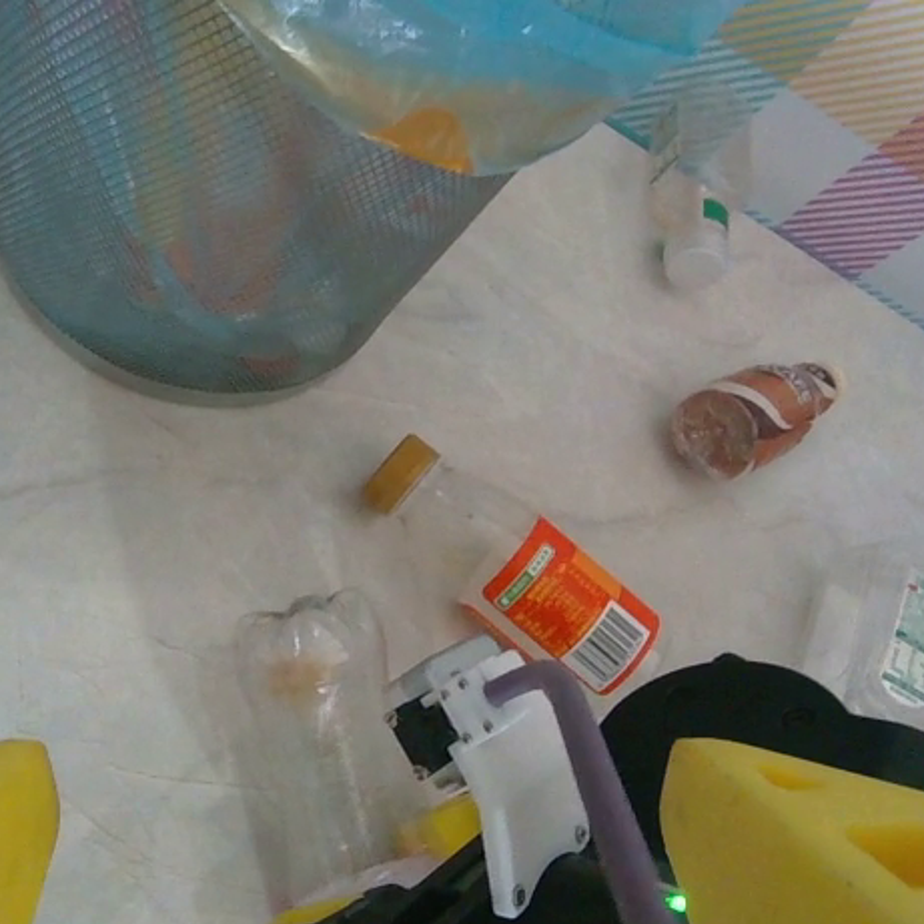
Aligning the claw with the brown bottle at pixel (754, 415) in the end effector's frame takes 227 millimetres right and 87 millimetres down.
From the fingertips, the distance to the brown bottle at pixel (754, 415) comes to 423 millimetres.
